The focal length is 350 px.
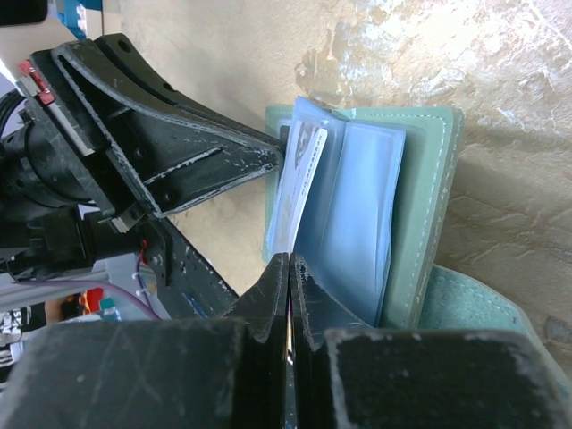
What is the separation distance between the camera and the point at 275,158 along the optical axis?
196 millimetres

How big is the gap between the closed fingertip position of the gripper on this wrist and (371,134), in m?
0.061

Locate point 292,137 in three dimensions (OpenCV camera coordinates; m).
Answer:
(0.000, -0.043, 0.183)

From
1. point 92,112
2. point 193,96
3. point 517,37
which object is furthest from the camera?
point 193,96

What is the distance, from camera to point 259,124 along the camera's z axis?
23.0 centimetres

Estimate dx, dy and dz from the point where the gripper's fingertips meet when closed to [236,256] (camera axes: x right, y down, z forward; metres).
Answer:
(-0.045, 0.012, 0.141)

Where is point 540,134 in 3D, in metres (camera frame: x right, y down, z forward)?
(0.079, -0.027, 0.112)

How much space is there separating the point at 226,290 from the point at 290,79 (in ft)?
0.632

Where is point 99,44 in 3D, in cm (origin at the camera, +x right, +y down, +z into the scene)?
(-10.5, -9.5, 18.8)

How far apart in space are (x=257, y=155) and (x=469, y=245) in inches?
4.52

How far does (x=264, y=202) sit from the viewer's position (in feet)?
0.795

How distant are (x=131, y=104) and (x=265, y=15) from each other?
0.311 ft

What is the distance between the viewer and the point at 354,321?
8.2 centimetres

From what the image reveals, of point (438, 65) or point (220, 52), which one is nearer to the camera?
point (438, 65)

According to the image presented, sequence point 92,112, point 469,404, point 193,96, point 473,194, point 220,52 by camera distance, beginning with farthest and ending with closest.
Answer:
point 193,96 > point 220,52 > point 92,112 > point 473,194 > point 469,404

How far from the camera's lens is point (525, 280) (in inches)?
4.85

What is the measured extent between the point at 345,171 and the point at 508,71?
64 millimetres

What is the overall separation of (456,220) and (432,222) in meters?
0.041

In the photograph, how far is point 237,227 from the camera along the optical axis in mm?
281

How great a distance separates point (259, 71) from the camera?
0.219 m

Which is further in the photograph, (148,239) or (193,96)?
(148,239)

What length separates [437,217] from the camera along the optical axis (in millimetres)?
105

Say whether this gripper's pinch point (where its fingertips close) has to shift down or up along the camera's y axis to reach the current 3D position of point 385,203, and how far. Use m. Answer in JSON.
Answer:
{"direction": "up", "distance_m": 0.023}

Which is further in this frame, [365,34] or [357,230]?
[365,34]

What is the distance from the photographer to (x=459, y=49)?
0.412ft

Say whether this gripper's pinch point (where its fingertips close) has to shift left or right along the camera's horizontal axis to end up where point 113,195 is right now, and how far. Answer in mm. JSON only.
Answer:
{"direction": "left", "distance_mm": 100}

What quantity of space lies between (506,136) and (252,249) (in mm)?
189
